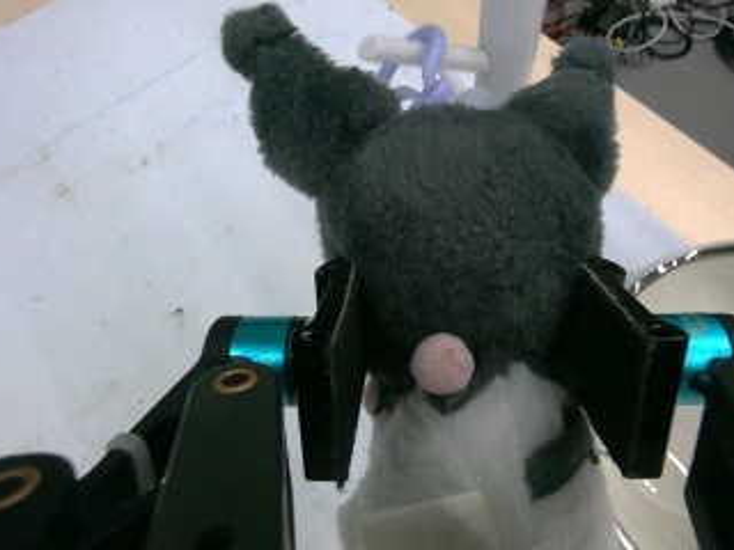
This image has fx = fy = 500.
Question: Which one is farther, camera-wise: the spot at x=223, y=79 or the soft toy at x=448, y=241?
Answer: The spot at x=223, y=79 sits farther back.

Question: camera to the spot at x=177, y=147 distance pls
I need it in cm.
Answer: Around 34.0 centimeters.

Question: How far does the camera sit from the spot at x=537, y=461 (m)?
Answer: I'd estimate 0.067 meters.

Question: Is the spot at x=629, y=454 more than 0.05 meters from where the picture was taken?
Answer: Yes.

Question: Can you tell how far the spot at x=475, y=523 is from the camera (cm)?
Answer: It's roughly 5.9 centimeters from the lens.

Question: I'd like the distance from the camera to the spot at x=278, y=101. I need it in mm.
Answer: It's roughly 88 millimeters from the lens.

